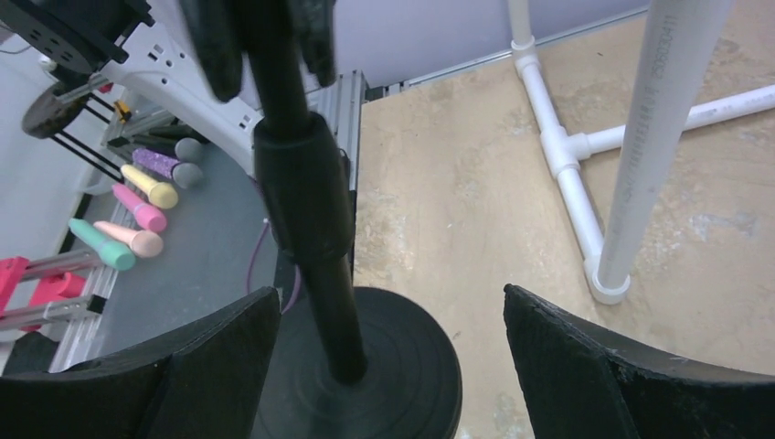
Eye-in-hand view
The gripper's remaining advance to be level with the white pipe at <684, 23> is seven centimetres.
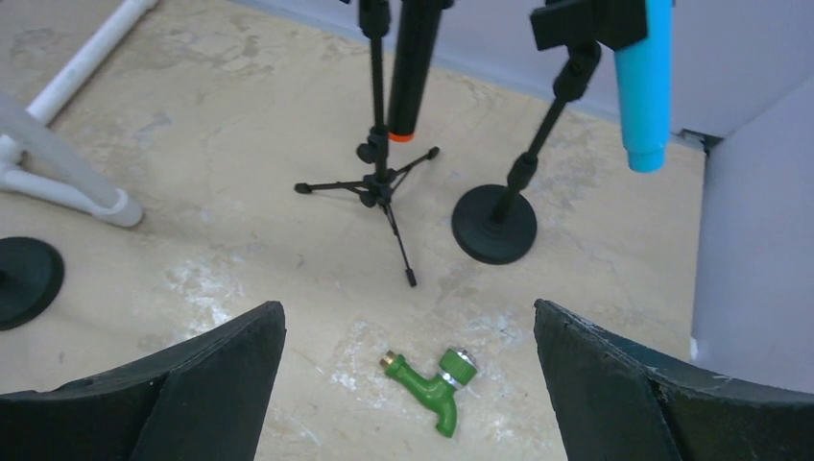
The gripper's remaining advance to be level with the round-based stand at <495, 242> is twenty-seven centimetres.
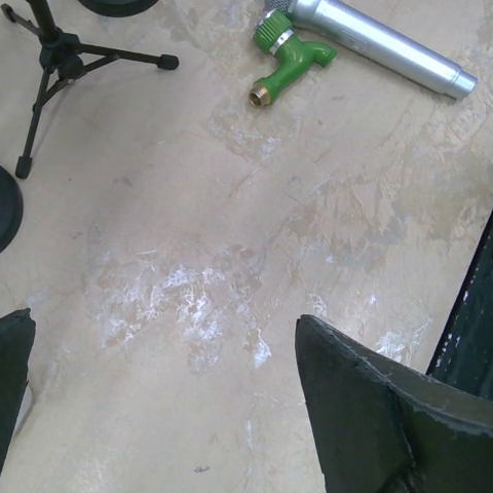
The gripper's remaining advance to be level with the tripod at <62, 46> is thirty-two centimetres.
